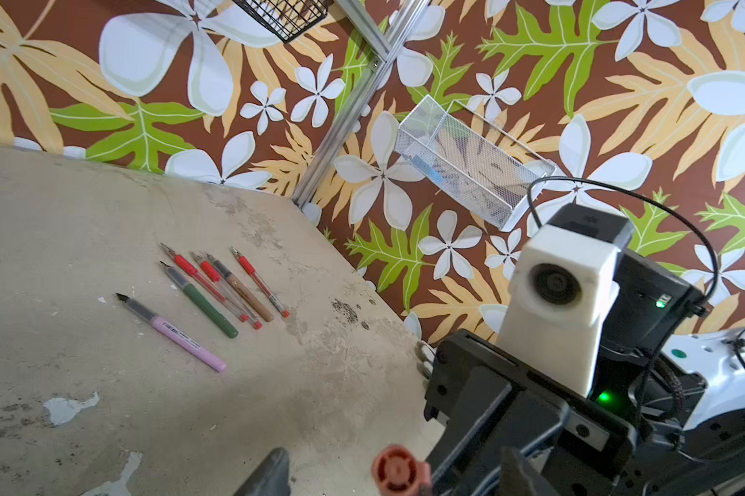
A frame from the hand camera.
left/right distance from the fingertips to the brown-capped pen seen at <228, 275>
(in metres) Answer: 0.226 m left
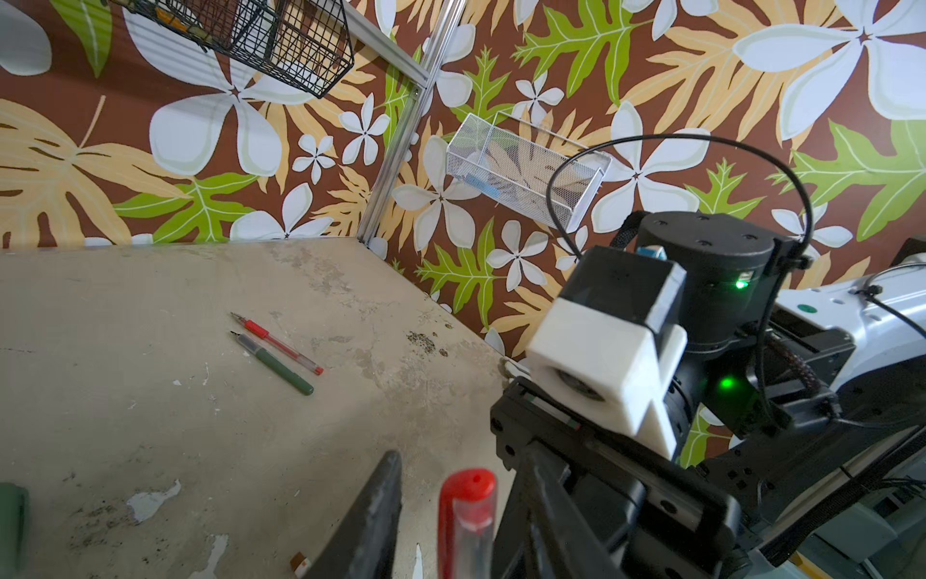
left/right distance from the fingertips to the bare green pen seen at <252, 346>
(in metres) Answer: 0.250 m left
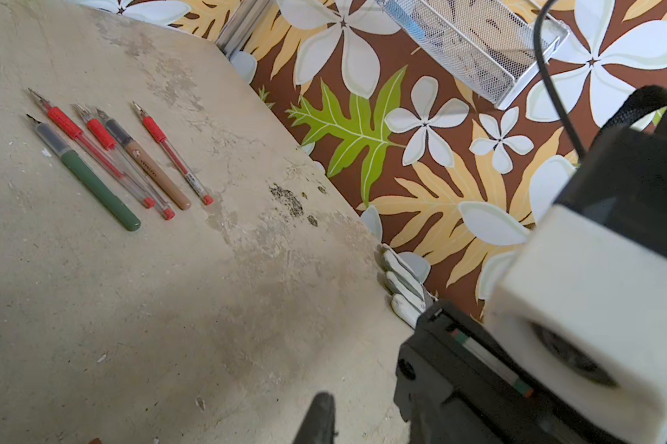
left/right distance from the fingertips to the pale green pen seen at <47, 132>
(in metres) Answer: 0.265 m left
